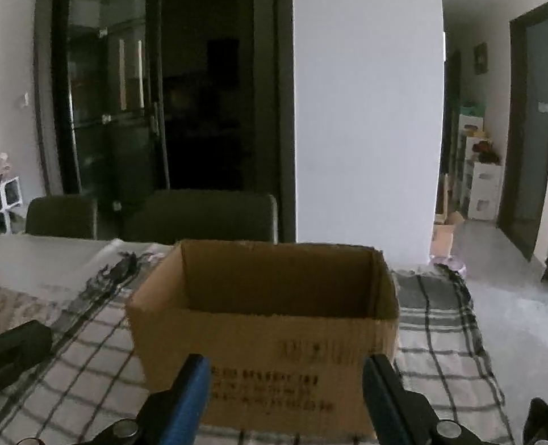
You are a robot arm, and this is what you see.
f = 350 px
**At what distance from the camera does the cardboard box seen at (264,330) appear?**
roughly 10.0 inches

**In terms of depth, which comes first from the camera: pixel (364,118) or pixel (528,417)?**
pixel (528,417)

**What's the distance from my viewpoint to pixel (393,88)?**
roughly 48.7 inches

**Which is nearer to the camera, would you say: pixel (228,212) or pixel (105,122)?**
pixel (228,212)

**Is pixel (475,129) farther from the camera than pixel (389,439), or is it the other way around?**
pixel (475,129)

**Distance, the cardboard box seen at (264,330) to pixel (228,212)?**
roughly 22.7 inches

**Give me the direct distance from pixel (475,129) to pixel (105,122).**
roughly 142.0 inches

